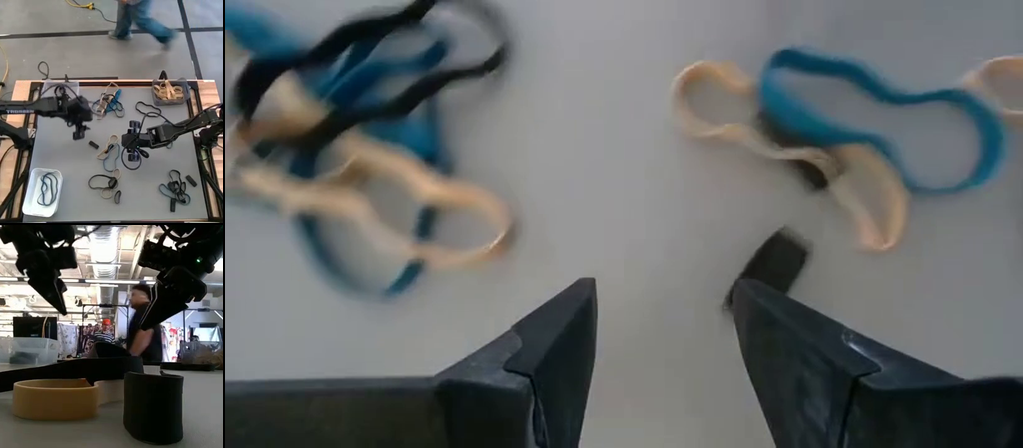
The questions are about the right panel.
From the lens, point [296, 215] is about 225 mm away.
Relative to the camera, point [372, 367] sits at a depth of 225 mm.
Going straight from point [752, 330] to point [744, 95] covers 191 mm.
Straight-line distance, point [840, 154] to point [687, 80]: 99 mm.
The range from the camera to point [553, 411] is 67 mm.
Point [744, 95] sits 246 mm from the camera.
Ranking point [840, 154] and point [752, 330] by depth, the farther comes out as point [840, 154].
